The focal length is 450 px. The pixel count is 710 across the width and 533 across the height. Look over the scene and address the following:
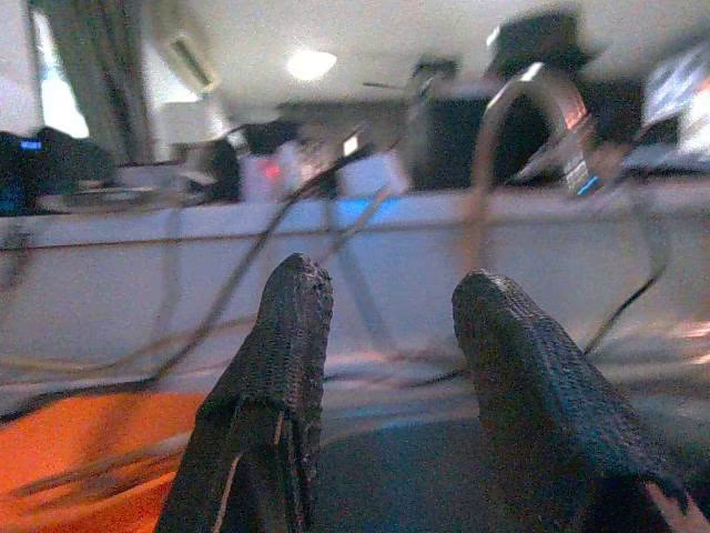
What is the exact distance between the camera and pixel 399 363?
54.5cm

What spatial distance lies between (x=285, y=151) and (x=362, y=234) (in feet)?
0.435

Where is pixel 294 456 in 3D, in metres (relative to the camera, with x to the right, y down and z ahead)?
(-0.009, 0.026, 0.062)

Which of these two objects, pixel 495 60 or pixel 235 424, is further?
pixel 495 60

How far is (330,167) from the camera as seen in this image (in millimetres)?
522

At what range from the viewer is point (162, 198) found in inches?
18.60

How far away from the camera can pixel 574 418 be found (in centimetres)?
6.1

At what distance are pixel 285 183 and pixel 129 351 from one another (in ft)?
0.858

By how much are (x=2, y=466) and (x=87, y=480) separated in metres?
0.057

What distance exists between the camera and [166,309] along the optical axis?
506 millimetres

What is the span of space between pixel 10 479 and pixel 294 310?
0.373 metres

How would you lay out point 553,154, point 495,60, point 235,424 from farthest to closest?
point 495,60 → point 553,154 → point 235,424

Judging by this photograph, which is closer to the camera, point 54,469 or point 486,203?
point 54,469

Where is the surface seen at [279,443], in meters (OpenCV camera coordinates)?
(-0.011, 0.024, 0.060)

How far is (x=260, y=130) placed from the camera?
554 millimetres

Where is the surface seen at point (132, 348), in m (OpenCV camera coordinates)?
(-0.257, 0.091, 0.509)

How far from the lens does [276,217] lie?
496 millimetres

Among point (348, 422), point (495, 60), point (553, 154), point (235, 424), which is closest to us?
point (235, 424)

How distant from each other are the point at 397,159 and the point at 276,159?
146 millimetres

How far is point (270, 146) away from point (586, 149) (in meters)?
0.365

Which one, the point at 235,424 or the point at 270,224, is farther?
the point at 270,224

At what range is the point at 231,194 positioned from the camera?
0.561 meters

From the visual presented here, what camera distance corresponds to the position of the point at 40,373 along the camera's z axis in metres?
0.503
